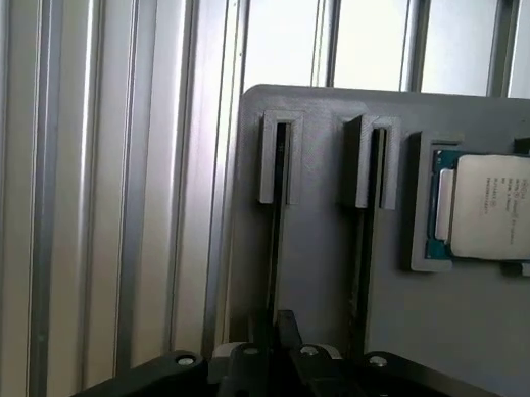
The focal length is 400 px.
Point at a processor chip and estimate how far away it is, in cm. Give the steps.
Pixel: (493, 199)
Opposite edges: (491, 259), (496, 155)
Apparent span = sqrt((496 - 491)^2 + (259 - 155)^2) = 104 px
Physical span ≈ 4.3 cm
Depth = focal length * physical span / apparent span = 400 * 4.3 / 104 = 16.5 cm
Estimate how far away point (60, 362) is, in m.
0.183
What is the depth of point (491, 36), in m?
0.178
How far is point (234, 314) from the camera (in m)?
0.180
